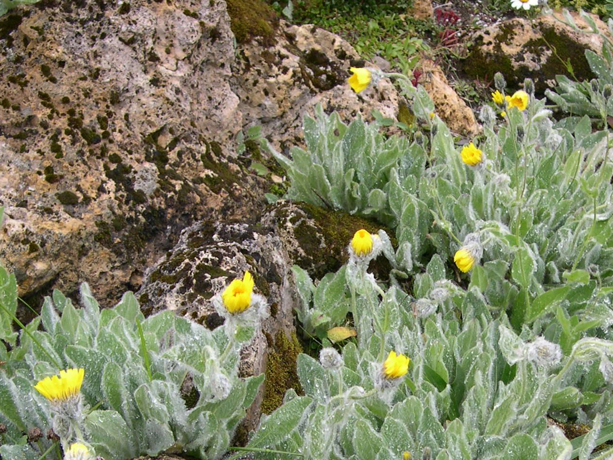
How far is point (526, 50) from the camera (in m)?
1.790
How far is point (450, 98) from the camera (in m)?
1.660
